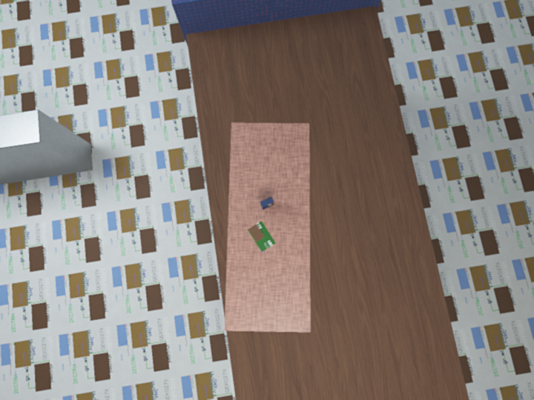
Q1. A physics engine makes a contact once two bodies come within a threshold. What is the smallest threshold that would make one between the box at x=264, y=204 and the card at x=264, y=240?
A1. about 36 mm

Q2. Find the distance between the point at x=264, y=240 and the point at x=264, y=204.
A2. about 124 mm

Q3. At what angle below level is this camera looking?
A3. about 80 deg

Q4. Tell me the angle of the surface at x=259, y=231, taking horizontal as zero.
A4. about 0 deg

